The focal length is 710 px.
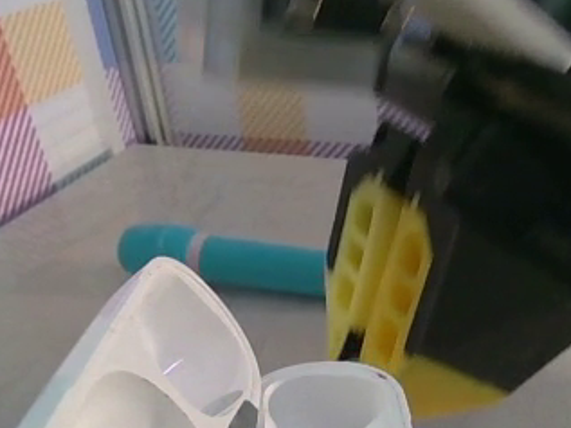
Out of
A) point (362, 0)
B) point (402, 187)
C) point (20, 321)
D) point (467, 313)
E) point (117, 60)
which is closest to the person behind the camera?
point (362, 0)

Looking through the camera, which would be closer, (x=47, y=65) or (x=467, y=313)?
(x=467, y=313)

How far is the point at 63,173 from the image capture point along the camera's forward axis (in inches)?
31.71

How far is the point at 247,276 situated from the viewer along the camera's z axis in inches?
20.10

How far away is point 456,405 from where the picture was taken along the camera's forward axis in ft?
0.59

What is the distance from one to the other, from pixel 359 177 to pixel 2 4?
2.062 ft

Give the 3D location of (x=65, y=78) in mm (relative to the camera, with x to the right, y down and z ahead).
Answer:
(-236, -145, 802)

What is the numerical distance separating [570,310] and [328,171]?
1.807 feet

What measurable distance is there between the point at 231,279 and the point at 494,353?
35.9 centimetres

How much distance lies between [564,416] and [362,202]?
24.2 centimetres

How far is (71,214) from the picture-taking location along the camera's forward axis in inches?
27.42

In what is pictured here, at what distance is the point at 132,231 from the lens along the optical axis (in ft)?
1.80

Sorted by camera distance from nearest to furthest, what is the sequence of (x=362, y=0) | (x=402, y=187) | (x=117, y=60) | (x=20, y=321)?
(x=362, y=0) → (x=402, y=187) → (x=20, y=321) → (x=117, y=60)

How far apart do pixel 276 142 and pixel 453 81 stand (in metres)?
0.70

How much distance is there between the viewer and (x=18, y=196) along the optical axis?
0.75m

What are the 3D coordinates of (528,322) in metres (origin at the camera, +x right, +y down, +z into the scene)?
(0.060, 0.027, 0.169)

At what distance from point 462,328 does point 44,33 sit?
708mm

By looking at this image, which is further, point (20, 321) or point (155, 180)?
point (155, 180)

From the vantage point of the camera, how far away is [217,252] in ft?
1.70

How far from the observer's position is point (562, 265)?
16.9cm

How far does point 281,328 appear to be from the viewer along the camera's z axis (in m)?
0.48

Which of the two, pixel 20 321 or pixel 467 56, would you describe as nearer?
pixel 467 56

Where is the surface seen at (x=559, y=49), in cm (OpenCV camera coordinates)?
(6.0, -3.6, 15.5)
